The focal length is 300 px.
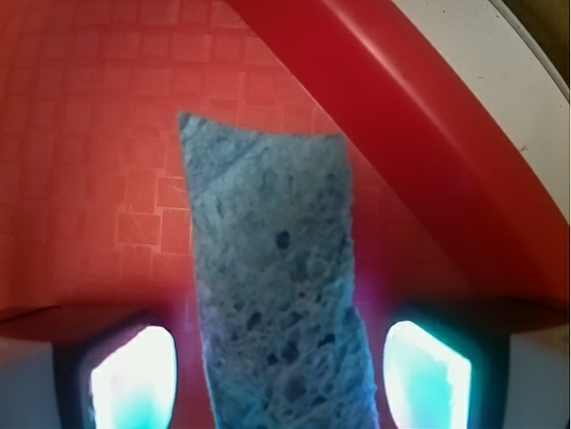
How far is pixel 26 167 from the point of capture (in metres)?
0.066

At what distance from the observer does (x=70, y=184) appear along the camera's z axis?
0.067 meters

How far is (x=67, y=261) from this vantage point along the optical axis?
66mm

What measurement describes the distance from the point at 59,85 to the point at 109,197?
1.22 inches

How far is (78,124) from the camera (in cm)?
6.7

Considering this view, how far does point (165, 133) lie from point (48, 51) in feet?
0.125

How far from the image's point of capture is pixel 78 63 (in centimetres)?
6.8

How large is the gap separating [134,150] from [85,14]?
3.9cm

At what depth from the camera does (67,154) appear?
0.219 feet

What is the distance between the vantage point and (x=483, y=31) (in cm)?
6.4

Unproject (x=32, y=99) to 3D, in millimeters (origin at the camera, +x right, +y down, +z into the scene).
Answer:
(-59, -29, 67)

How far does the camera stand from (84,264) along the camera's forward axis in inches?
2.59

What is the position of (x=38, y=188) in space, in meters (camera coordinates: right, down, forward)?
(-0.055, -0.007, 0.066)

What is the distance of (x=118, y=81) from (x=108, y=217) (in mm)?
33
